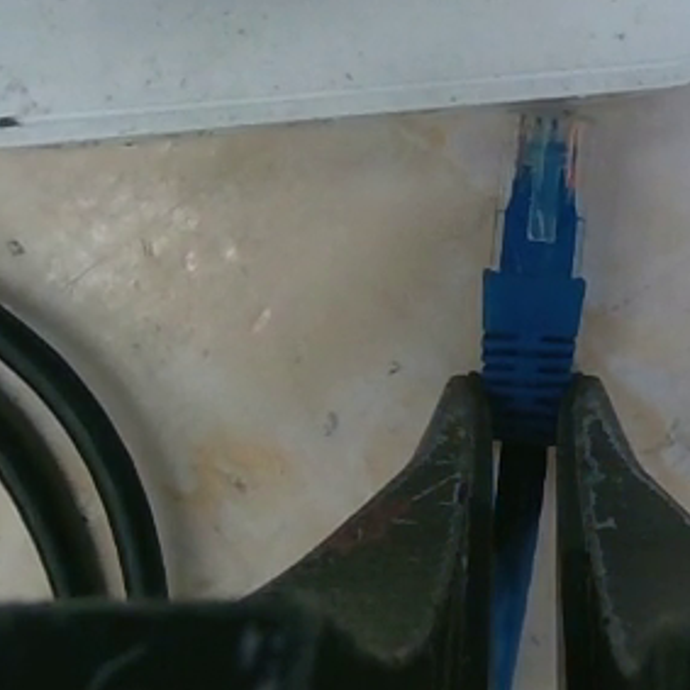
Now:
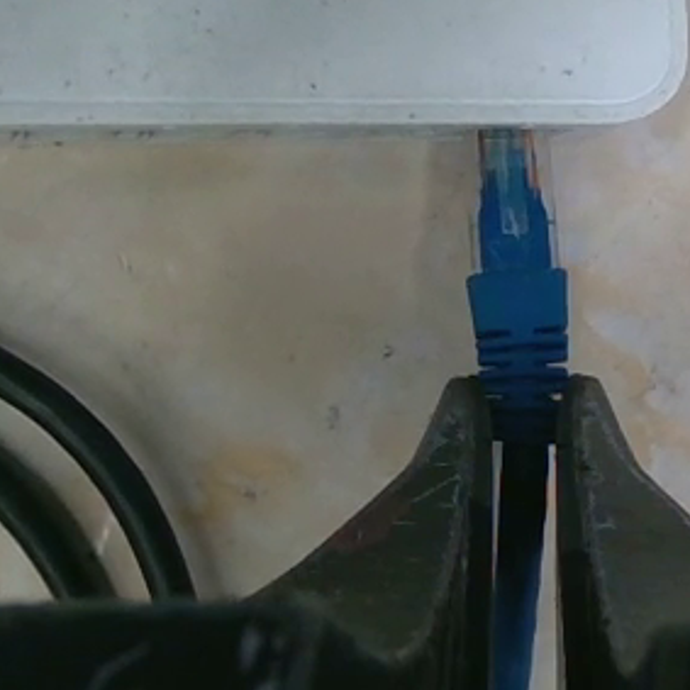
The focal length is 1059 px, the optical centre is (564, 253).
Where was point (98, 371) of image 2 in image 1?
[109, 348]
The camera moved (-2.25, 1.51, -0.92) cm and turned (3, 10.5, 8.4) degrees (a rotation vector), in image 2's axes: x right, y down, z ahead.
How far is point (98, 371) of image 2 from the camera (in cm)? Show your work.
Same point in image 1: (109, 348)
Lens distortion: small
Without the rotation = (109, 348) rotated by (-3, -10.5, -8.4) degrees = (-122, 505)
Disparity in x = -122 − 98 = -220 px
Pixels from centre = -122 − 564 = -686 px
Depth = (focal length × move right − pixels from centre × move ahead) / disparity = (1059 × (-2.25) − (-686) × (-0.92)) / (-220) = (-2382.75 − 631.12) / (-220) = -3013.87 / (-220) = 13.7 cm
